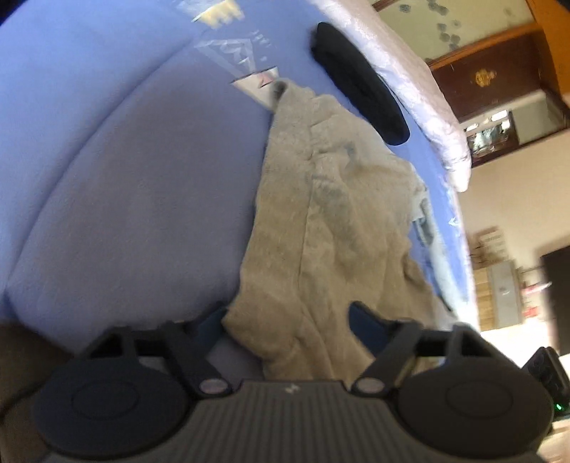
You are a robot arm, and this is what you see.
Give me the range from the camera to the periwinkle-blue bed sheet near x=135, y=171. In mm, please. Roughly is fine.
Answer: 115 millimetres
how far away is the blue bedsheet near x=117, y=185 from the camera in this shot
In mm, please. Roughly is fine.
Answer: 106 millimetres
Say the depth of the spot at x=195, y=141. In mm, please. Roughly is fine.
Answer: 147 millimetres
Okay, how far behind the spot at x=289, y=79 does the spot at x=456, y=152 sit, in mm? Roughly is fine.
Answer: 642 millimetres
